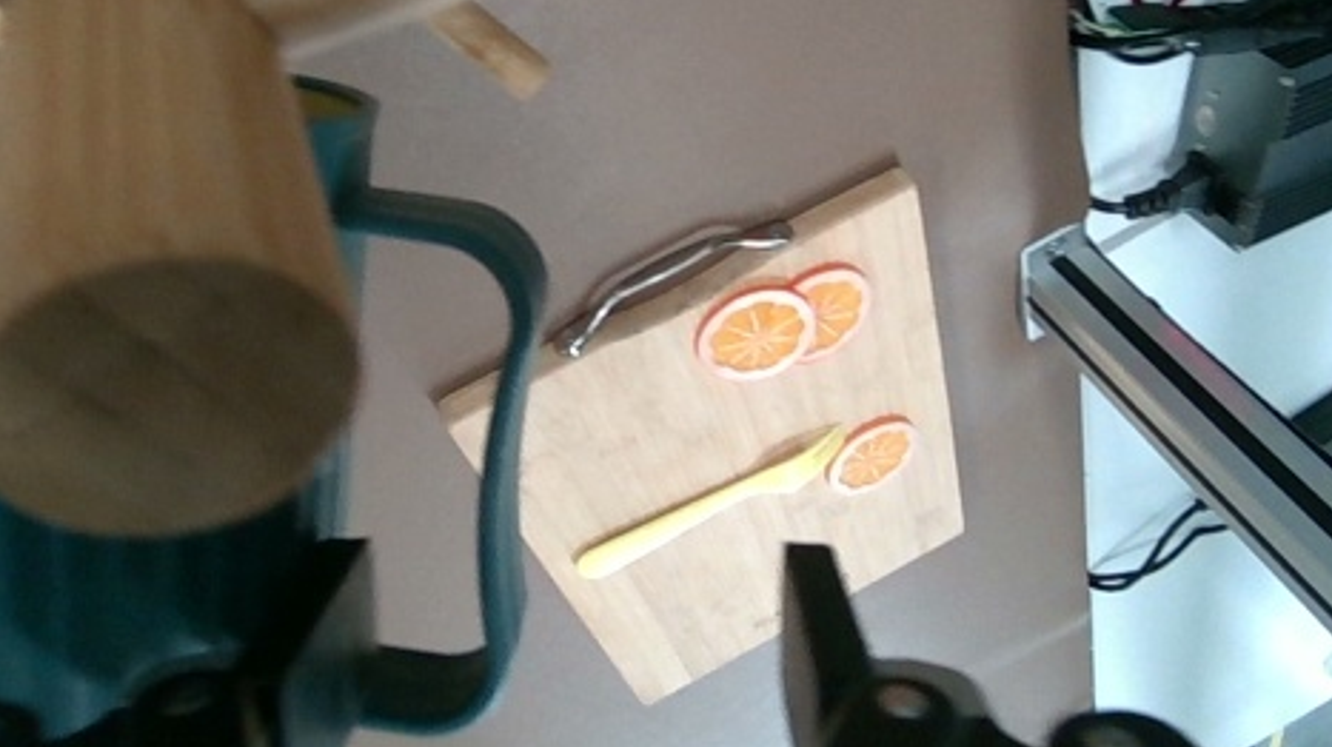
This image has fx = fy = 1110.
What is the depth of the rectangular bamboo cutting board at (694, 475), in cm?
58.2
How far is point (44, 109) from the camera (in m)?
0.074
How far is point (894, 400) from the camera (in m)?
0.602
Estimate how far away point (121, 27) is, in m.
0.083
